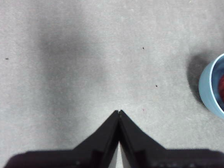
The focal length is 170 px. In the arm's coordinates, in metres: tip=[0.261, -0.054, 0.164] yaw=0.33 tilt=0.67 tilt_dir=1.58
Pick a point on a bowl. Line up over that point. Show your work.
Bowl: pixel (210, 88)
Where the gripper would land: (95, 126)
Offset right in the image ≈ 0.168 m
Offset up in the image ≈ 0.056 m
Image right, in the arm's axes = (cos(yaw), sin(yaw)) = (cos(0.33), sin(0.33)) = (0.946, 0.324)
Image up, in the arm's axes = (-sin(yaw), cos(yaw)) = (-0.324, 0.946)
Move = offset right * image right + offset up * image up = 0.168 * (0.946, 0.324) + 0.056 * (-0.324, 0.946) = (0.141, 0.107) m
Target = tip + move = (0.261, -0.054) + (0.141, 0.107) = (0.402, 0.053) m
Distance to move = sqrt(0.141^2 + 0.107^2) = 0.177 m
Already lined up (within 0.02 m)? 0.177 >= 0.02, so no
